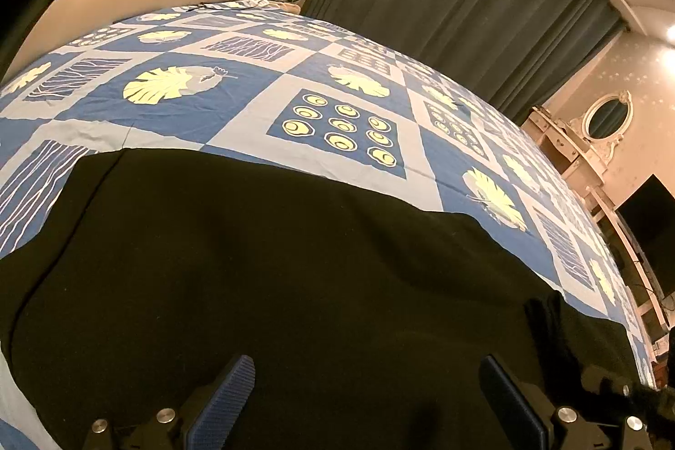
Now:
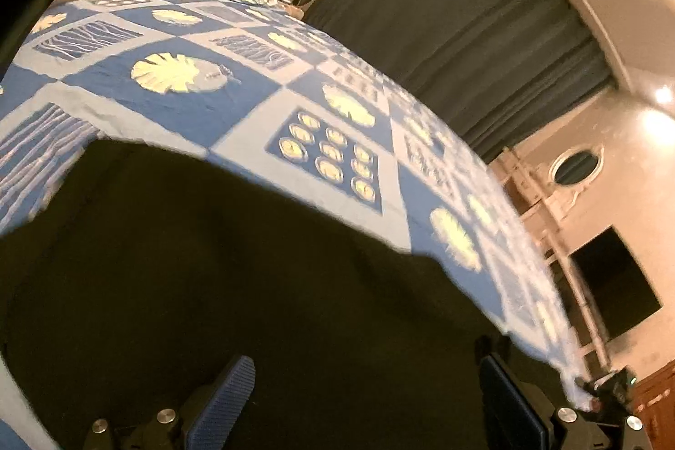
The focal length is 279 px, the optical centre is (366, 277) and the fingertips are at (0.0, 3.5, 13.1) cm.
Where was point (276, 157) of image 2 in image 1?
[280, 139]
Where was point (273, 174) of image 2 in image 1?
[277, 155]
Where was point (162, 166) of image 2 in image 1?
[154, 166]
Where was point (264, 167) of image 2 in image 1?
[267, 150]
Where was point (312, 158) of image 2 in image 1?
[320, 134]
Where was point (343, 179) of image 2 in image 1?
[358, 149]
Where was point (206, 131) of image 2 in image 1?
[204, 129]
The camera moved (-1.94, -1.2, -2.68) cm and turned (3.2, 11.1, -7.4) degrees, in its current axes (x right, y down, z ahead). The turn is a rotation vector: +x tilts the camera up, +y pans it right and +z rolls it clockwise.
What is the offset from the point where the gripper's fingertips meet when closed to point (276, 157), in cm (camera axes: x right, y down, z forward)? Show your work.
In image 1: (280, 139)
Lens distortion: noticeable, but triangulation still works here
Corrected for the turn = (280, 139) rotated by (-3.2, -11.1, 7.4) degrees = (239, 134)
Parallax in x = 239 − 276 = -37 px
Pixels from centre = 239 − 366 = -127 px
Depth = (focal length × move right − pixels from centre × move ahead) ÷ parallax = (279 × (-1.94) − (-127) × (-2.68)) ÷ (-37) = (-541.26 − 340.36) ÷ (-37) = -881.62 ÷ (-37) = 23.8 cm
Right of the camera ≈ -8.5 cm
Down from the camera ≈ -11.4 cm
From the fingertips = (right, down, depth) − fingertips = (-8.5, -11.4, 23.8) − (0.0, 3.5, 13.1) = (-8.5, -14.9, 10.7) cm
Between the fingers? no
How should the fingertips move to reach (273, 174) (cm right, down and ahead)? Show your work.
In image 1: (277, 155)
Lens distortion: noticeable, but triangulation still works here
Corrected for the turn = (277, 155) rotated by (-3.2, -11.1, 7.4) degrees = (233, 150)
Parallax in x = 233 − 273 = -40 px
Pixels from centre = 233 − 366 = -133 px
Depth = (focal length × move right − pixels from centre × move ahead) ÷ parallax = (279 × (-1.94) − (-133) × (-2.68)) ÷ (-40) = (-541.26 − 356.44) ÷ (-40) = -897.7 ÷ (-40) = 22.4 cm
Right of the camera ≈ -8.2 cm
Down from the camera ≈ -9.1 cm
From the fingertips = (right, down, depth) − fingertips = (-8.2, -9.1, 22.4) − (0.0, 3.5, 13.1) = (-8.2, -12.6, 9.3) cm
Between the fingers? no
